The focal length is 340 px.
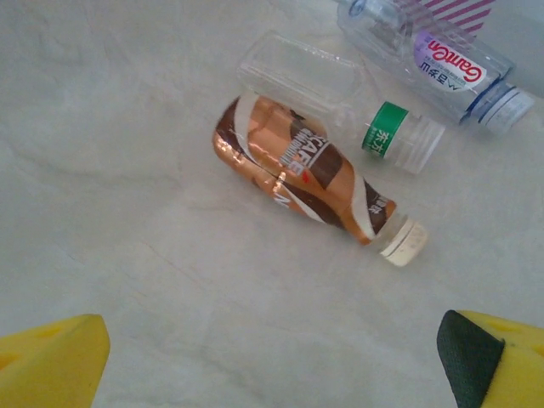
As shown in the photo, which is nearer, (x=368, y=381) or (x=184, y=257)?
(x=368, y=381)

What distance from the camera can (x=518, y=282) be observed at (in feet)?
0.751

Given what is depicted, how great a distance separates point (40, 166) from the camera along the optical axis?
31.6 centimetres

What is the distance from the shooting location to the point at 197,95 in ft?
1.089

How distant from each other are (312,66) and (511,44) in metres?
0.177

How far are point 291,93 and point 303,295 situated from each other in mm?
152

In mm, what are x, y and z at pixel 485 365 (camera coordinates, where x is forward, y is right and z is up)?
(74, 49, -36)

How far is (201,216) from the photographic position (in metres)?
0.276

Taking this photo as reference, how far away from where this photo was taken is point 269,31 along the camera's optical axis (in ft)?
1.184

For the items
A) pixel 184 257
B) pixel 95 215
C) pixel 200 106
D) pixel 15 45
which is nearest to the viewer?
pixel 184 257

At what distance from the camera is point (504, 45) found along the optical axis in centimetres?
29.0

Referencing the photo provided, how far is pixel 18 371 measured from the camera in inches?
2.48

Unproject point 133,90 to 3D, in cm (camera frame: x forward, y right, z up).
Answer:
(34.5, -14.0, 11.9)

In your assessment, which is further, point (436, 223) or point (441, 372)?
point (436, 223)

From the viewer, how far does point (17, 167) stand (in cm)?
31.8

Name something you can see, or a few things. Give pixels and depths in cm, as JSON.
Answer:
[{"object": "brown-label bottle", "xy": [310, 174], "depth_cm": 22.2}]

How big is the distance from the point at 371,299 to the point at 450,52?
197 millimetres

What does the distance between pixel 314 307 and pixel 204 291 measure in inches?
3.22
